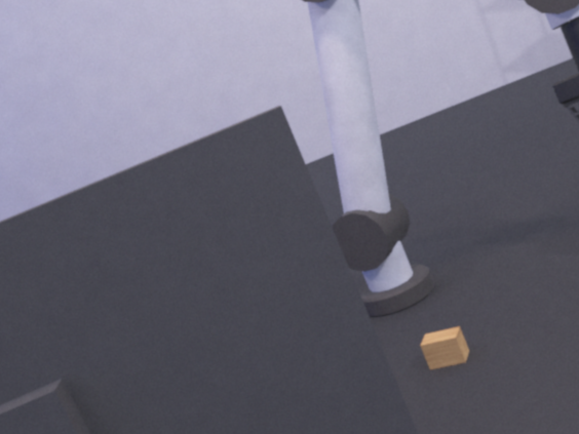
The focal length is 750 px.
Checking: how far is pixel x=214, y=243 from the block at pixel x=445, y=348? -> 48 cm
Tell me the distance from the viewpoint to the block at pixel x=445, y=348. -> 98 cm
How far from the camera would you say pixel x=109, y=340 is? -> 62 cm
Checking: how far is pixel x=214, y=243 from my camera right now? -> 61 cm
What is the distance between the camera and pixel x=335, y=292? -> 62 cm
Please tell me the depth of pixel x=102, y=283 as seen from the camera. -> 61 cm
